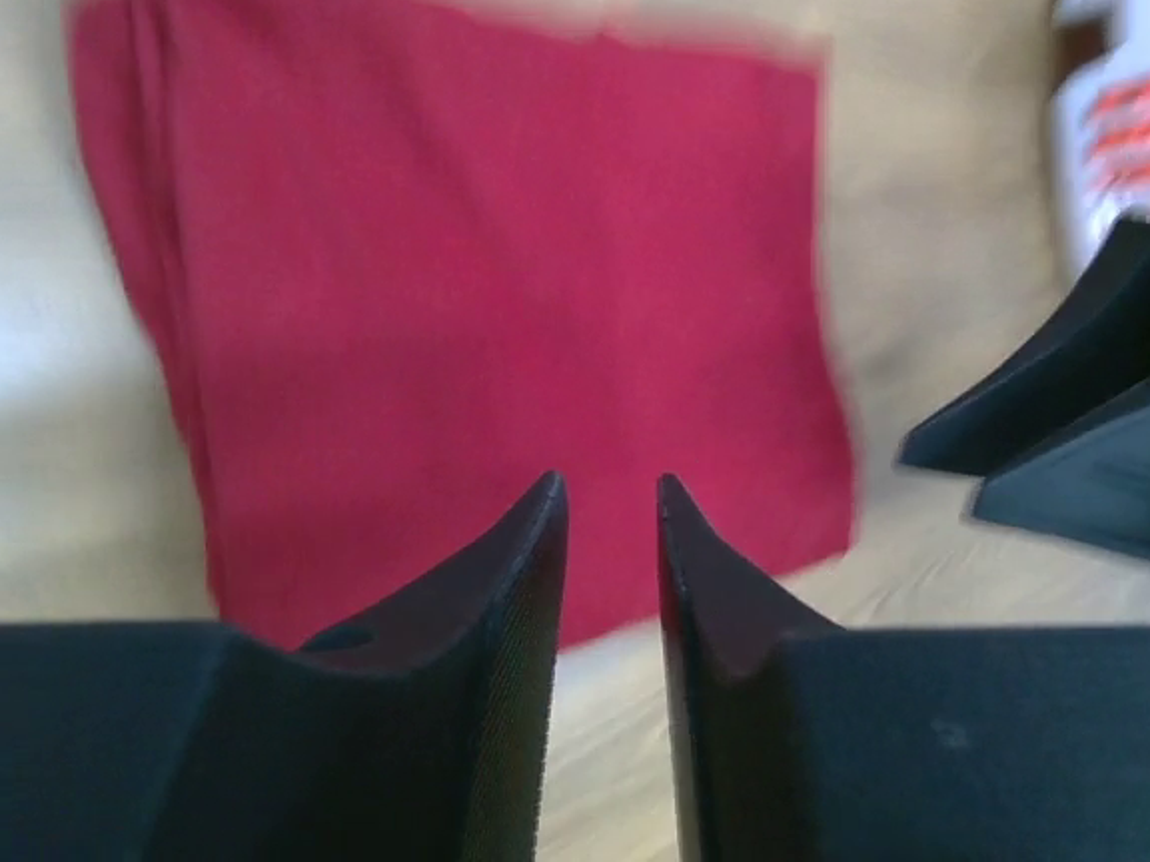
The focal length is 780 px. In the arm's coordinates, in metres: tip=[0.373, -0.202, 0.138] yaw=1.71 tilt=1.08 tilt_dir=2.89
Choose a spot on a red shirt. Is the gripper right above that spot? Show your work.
Red shirt: pixel (496, 284)
Spot straight below the gripper: (402, 477)
Gap right in the picture ≈ 0.029 m
Gap up in the picture ≈ 0.064 m
Picture right, in the arm's axes = (cos(yaw), sin(yaw)) = (cos(1.71), sin(1.71)) = (-0.139, 0.990)
Picture up, in the arm's axes = (-sin(yaw), cos(yaw)) = (-0.990, -0.139)
Move = gap right · picture right + gap up · picture up = 0.029 · (-0.139, 0.990) + 0.064 · (-0.990, -0.139) = (-0.067, 0.020) m
Goal = tip + move = (0.373, -0.202) + (-0.067, 0.020) = (0.306, -0.182) m
Distance to move = √((-0.067)² + 0.020²) = 0.070 m
Lined up (within 0.02 m)? 0.070 ≥ 0.02, so no
